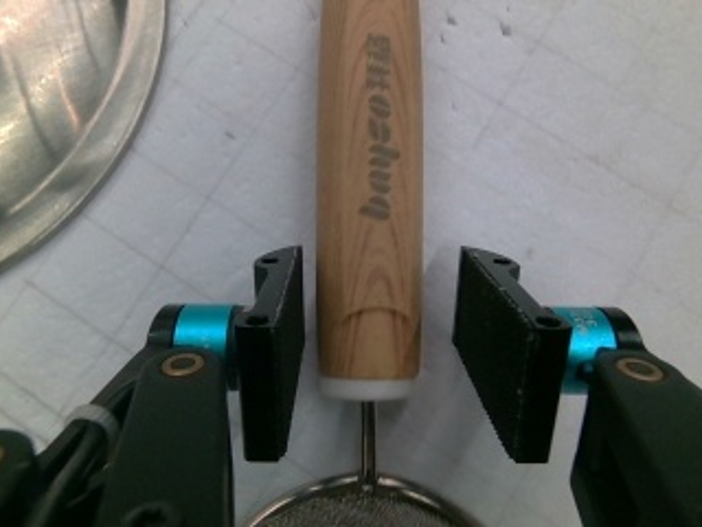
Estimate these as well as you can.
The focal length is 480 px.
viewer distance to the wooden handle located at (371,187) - 10 cm
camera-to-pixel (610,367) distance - 7 cm
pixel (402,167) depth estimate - 10 cm
